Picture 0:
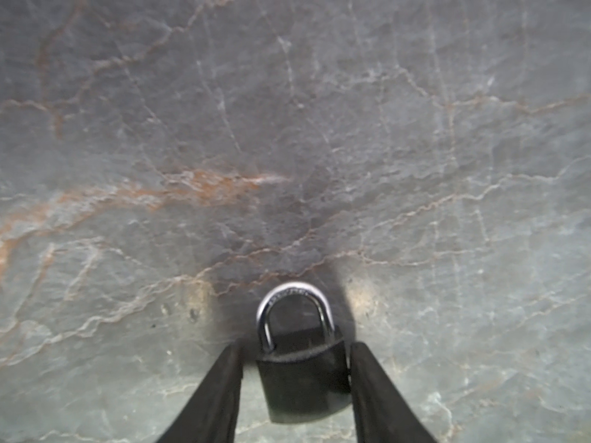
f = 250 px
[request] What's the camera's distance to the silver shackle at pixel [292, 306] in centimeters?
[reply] Approximately 9.5 cm
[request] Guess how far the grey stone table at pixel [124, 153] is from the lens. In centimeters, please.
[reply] Approximately 7.7 cm
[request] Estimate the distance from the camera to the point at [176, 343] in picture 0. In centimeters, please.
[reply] Approximately 9.5 cm
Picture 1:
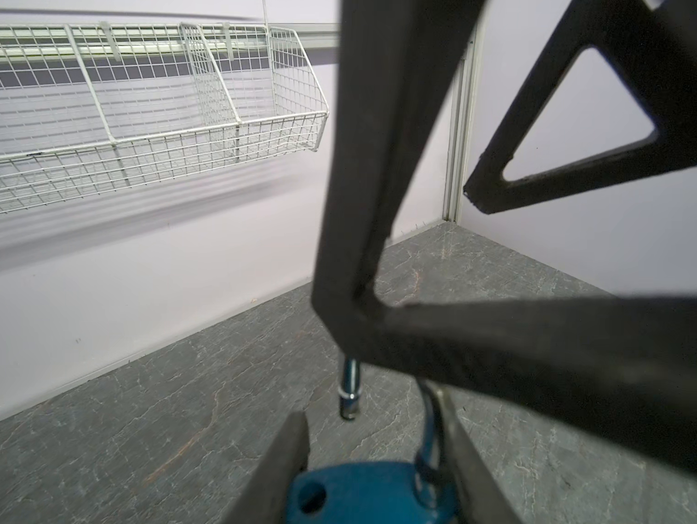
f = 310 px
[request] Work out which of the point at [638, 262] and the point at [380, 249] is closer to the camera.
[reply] The point at [380, 249]
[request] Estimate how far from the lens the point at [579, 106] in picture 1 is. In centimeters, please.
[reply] Approximately 52.0 cm
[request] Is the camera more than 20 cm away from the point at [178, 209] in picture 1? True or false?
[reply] True
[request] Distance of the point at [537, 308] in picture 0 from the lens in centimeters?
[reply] Approximately 10.4 cm
